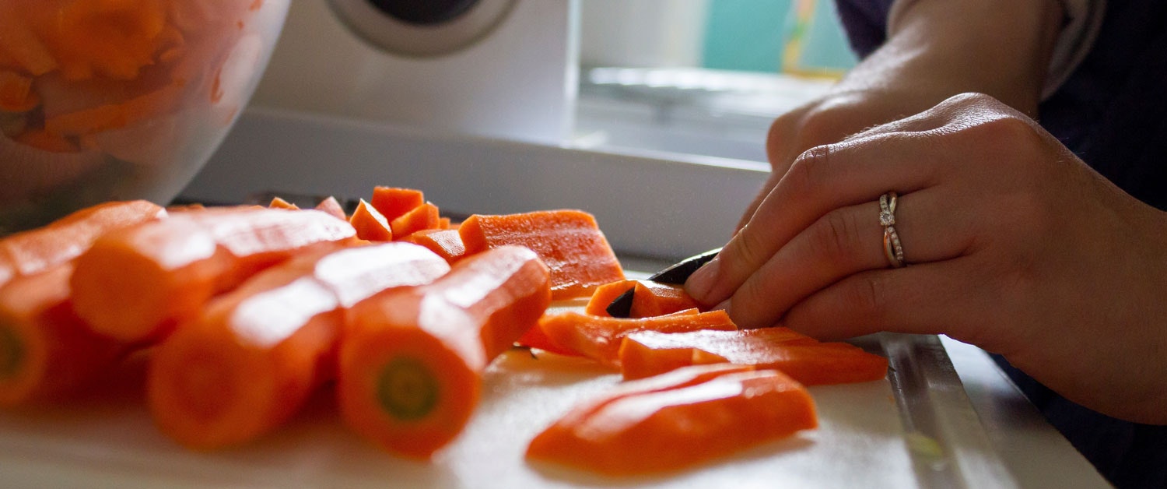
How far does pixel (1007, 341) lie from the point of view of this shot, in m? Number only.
0.305
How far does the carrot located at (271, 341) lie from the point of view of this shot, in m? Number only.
0.223
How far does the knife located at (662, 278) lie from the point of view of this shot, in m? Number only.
0.348
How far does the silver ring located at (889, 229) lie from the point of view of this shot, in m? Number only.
0.307
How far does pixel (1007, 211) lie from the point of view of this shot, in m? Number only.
0.301
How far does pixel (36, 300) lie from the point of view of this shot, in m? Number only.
0.232
